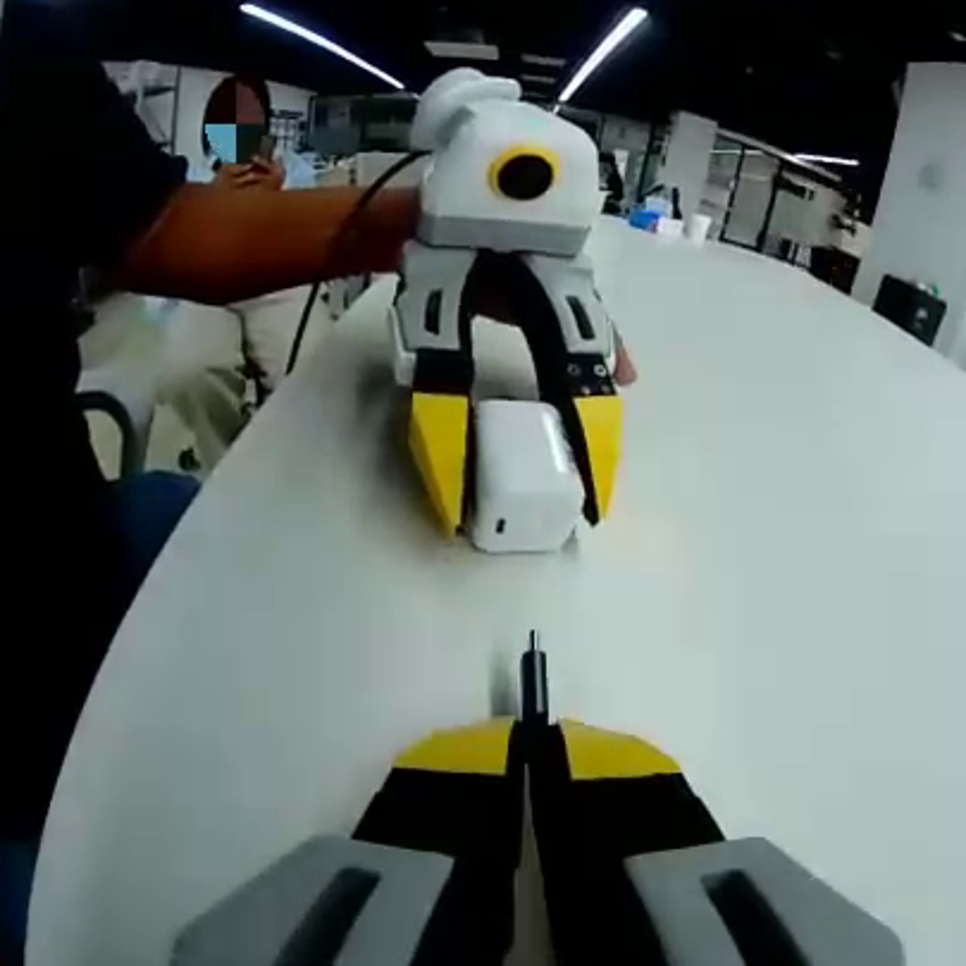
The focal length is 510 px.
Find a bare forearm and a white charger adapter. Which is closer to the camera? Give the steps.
Bare forearm: pixel (218, 246), depth ≈ 25.4 cm
White charger adapter: pixel (525, 471), depth ≈ 16.9 cm
Compare the depths: 16.9 < 25.4
Closer to the camera: white charger adapter
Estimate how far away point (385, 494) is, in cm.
20.4
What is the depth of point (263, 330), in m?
1.043
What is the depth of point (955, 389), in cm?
62.5
